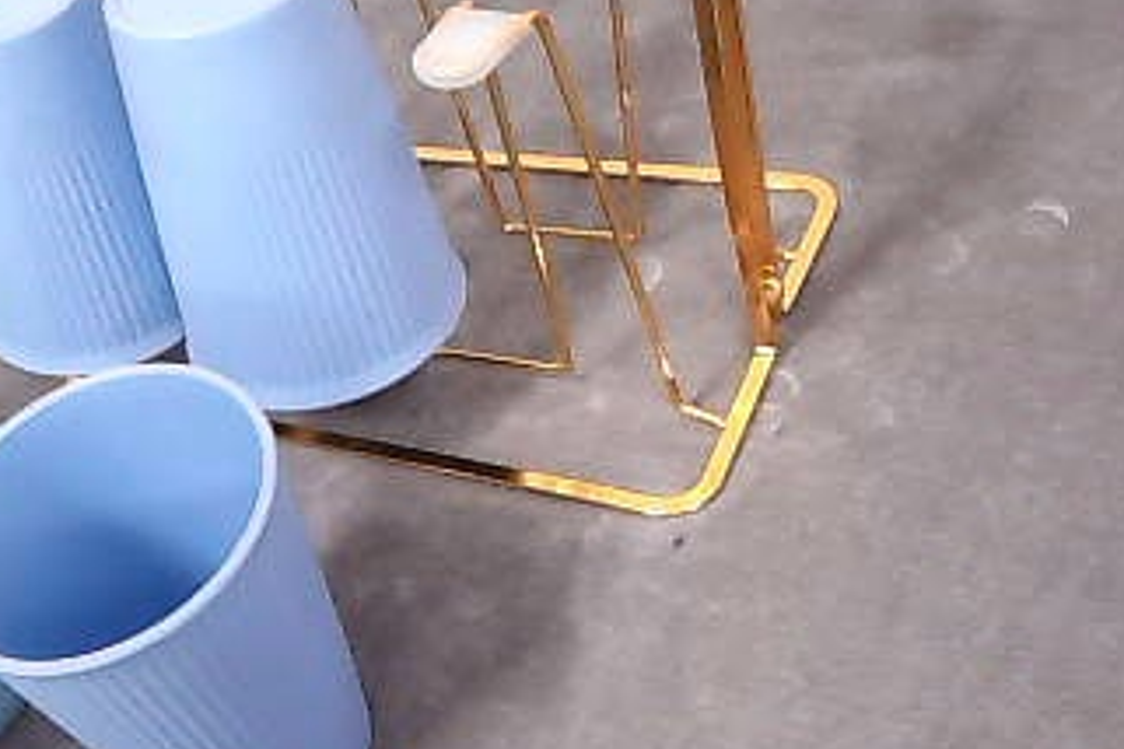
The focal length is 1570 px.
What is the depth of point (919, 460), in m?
0.40
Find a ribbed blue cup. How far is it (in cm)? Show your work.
Location: (309, 253)
Edge pixels: (155, 210), (396, 114)
Span in the image = sqrt((396 - 155)**2 + (210 - 114)**2) = 259 px
True span ~ 6.6 cm
Distance from the camera = focal length * true span / span in the image = 1570 * 6.6 / 259 = 40.0 cm
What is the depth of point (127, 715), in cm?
33.0
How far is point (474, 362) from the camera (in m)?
0.48
